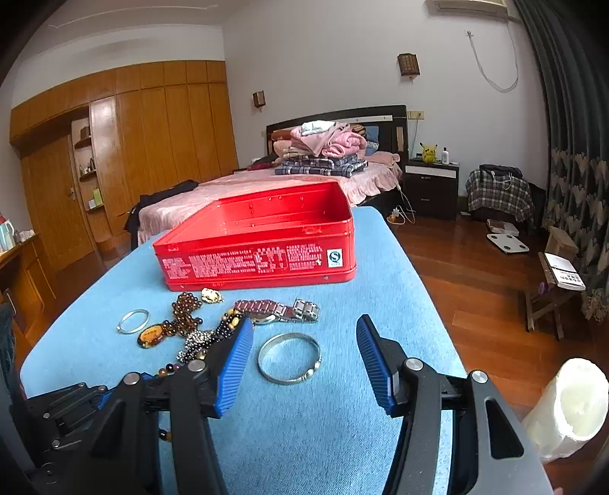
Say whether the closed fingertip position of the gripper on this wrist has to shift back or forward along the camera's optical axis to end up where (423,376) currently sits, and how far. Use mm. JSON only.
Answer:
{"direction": "back", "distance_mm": 66}

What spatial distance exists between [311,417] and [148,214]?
1.632m

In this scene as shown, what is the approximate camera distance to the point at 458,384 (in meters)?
0.063

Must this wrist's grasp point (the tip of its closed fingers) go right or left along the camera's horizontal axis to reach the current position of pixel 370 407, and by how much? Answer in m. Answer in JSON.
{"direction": "right", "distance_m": 0.040}

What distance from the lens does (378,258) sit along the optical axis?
0.938ft

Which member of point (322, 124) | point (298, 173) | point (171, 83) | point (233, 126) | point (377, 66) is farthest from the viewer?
point (233, 126)

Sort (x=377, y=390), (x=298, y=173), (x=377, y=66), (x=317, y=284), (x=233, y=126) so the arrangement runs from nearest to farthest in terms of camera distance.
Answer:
(x=377, y=390) < (x=317, y=284) < (x=298, y=173) < (x=377, y=66) < (x=233, y=126)

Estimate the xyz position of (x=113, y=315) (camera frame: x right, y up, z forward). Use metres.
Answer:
(-0.262, -0.076, 0.234)

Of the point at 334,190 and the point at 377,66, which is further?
the point at 377,66

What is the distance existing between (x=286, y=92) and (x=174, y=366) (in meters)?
3.267

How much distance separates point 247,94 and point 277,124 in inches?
33.85

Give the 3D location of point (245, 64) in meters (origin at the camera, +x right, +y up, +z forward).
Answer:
(-0.913, 3.018, 2.598)

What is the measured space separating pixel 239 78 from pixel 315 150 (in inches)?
113.67

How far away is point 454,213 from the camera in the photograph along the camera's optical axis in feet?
5.407

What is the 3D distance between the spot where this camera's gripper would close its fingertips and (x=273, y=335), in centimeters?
7.7

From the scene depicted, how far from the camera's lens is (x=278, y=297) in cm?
24.2

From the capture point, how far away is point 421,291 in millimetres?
216

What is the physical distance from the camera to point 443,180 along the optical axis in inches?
62.50

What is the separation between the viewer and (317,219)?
447mm

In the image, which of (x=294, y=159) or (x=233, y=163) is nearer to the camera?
(x=294, y=159)

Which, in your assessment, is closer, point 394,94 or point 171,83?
point 394,94

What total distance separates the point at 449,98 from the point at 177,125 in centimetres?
342.7

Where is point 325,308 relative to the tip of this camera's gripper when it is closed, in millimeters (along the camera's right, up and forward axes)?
(18, -9, 87)

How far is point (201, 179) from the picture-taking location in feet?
10.537

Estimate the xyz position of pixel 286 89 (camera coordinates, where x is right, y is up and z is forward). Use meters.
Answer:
(-0.245, 2.234, 2.473)

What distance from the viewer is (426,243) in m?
1.403

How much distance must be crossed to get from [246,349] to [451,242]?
1637 millimetres
